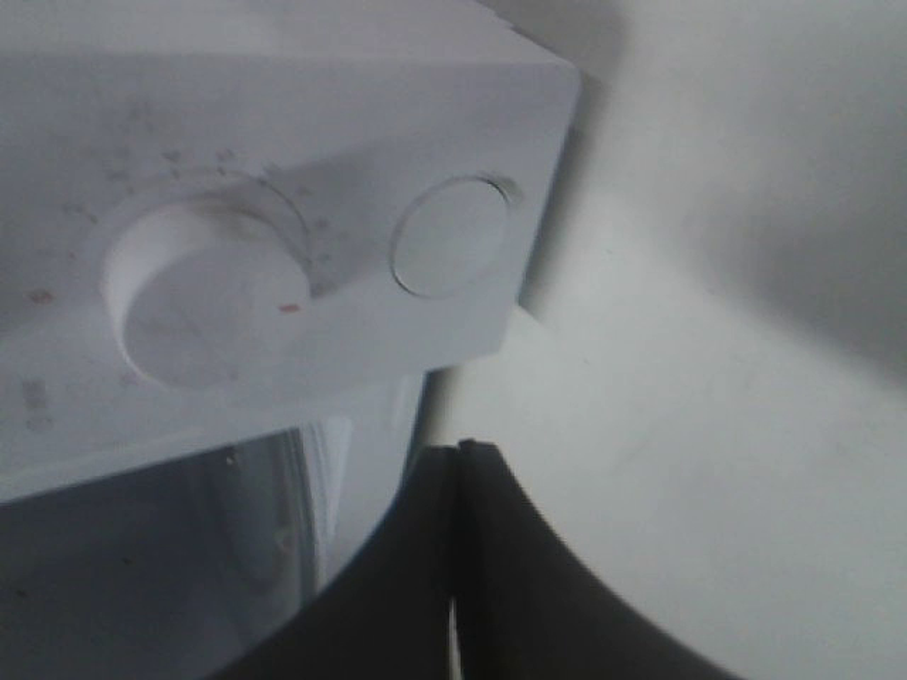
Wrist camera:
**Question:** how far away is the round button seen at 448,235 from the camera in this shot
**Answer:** 18.0 cm.

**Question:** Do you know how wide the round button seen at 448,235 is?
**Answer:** 3.6 cm.

